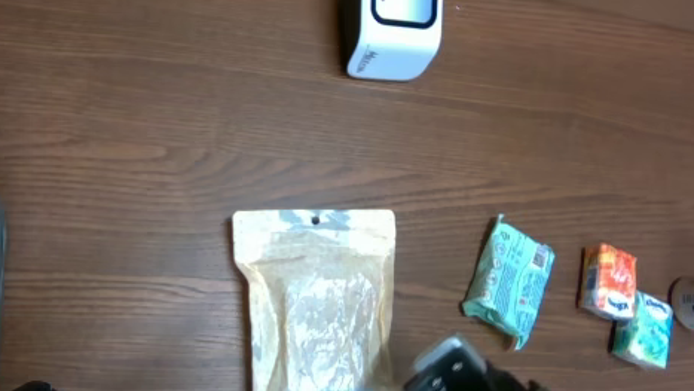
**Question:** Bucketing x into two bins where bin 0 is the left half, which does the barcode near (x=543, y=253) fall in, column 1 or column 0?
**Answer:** column 1

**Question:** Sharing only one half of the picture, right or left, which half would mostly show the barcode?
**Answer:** right

